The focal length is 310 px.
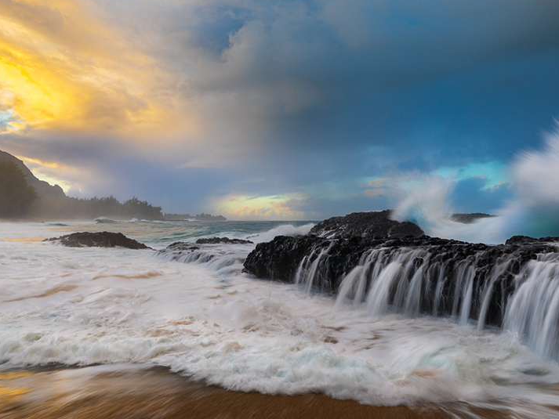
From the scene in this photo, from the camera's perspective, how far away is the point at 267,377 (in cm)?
197

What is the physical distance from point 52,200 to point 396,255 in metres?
81.0

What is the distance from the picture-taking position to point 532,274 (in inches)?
121

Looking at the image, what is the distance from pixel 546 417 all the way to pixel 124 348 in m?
2.76

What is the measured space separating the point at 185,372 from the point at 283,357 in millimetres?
677

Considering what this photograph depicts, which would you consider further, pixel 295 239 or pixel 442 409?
pixel 295 239

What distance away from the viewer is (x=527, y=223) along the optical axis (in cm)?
729

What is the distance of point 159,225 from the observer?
4817 centimetres

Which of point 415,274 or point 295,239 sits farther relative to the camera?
point 295,239

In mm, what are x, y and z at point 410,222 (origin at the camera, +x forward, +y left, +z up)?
(9563, -4179, -433)

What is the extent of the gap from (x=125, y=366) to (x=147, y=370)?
0.72 feet

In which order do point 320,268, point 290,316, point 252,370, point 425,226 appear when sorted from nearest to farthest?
point 252,370
point 290,316
point 320,268
point 425,226

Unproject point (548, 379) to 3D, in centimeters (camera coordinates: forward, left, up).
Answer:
(207, -190, -120)

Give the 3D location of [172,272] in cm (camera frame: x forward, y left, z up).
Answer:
(717, 237, -144)

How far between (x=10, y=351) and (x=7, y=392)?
807 mm

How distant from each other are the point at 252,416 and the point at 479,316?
294 cm

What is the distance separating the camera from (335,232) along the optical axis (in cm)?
1072

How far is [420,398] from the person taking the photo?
5.59 feet

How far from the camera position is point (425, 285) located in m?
3.92

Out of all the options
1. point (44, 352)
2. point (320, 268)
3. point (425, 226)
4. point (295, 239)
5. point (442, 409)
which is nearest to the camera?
point (442, 409)

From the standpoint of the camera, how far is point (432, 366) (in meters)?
2.15

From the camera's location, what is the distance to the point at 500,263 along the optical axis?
11.1 ft

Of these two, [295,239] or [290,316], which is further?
[295,239]
